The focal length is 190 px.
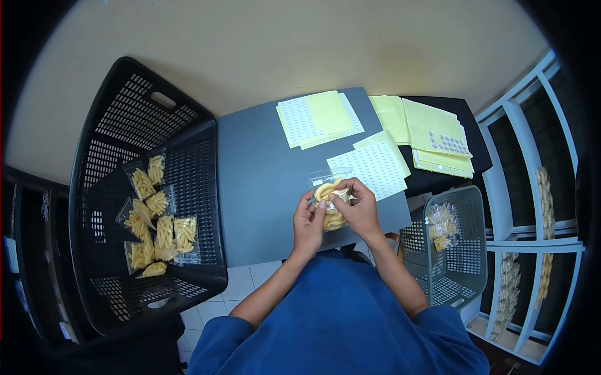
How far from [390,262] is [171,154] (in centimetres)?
72.7

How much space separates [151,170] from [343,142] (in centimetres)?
66.2

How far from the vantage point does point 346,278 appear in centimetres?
36.1

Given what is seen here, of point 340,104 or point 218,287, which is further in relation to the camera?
point 340,104

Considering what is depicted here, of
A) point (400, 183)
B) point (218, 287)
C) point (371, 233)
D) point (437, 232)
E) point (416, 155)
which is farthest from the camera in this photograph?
point (437, 232)

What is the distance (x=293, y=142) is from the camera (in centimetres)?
55.4

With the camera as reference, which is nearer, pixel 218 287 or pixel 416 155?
pixel 218 287

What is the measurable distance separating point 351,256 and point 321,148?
13.10 inches

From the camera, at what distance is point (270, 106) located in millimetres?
576

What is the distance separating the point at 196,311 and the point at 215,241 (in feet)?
3.987

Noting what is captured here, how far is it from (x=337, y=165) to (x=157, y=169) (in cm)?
60.9

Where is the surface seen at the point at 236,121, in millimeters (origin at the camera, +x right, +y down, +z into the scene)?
(-197, -257, 580)

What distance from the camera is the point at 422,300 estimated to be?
30.7 centimetres

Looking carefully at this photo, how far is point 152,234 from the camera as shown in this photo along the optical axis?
521 millimetres

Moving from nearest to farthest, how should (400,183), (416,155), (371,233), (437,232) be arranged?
1. (371,233)
2. (400,183)
3. (416,155)
4. (437,232)

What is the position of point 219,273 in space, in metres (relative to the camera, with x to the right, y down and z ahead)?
(-0.222, 0.215, 0.492)

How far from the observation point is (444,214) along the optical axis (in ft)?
2.679

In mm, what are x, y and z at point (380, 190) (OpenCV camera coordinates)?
(242, -24, 519)

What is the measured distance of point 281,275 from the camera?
36.6 cm

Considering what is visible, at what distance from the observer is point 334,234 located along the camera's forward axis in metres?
0.510

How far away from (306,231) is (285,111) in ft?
1.316

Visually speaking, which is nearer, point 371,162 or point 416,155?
point 371,162

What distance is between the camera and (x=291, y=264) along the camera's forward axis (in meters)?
0.366
